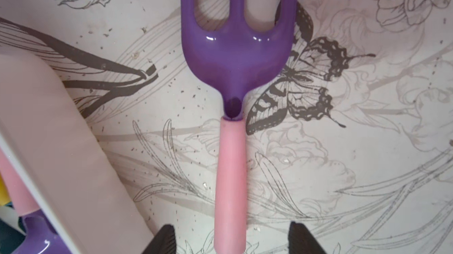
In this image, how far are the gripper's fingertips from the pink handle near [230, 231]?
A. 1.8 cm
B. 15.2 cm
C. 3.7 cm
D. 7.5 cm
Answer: D
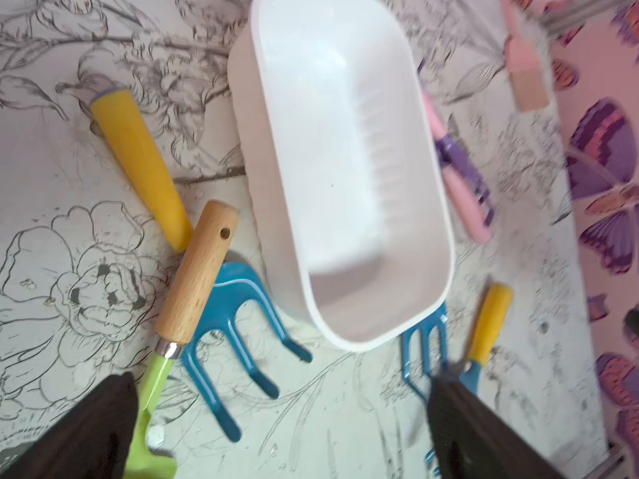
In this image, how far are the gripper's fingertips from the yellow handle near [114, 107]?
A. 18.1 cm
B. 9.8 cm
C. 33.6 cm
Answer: A
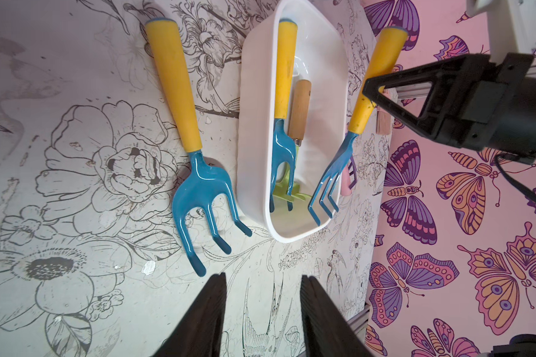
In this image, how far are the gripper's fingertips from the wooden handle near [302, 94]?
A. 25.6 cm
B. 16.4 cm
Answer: A
